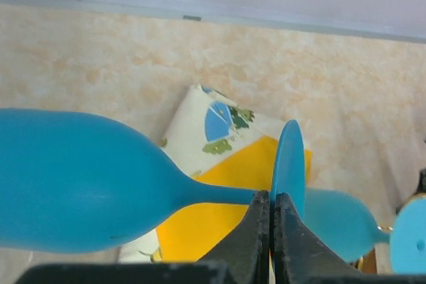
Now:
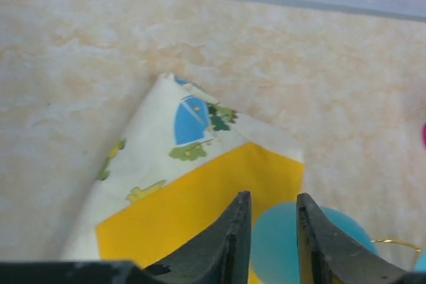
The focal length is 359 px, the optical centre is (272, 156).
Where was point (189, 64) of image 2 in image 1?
[233, 80]
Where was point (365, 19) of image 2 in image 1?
[382, 43]
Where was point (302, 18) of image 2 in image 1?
[327, 42]
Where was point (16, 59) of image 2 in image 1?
[107, 75]
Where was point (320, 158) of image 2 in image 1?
[338, 160]
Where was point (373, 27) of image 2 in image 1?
[389, 50]
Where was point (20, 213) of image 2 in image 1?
hidden
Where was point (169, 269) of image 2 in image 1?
on the gripper
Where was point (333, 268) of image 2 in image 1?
on the gripper
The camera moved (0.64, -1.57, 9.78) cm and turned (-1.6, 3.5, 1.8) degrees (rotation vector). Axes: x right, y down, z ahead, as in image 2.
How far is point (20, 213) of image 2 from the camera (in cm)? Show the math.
Match in image 1: hidden, so can't triangulate
Depth ≈ 32.6 cm
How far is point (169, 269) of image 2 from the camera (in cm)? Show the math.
Match in image 1: it moves with the camera, so can't triangulate
Depth ≈ 7.4 cm
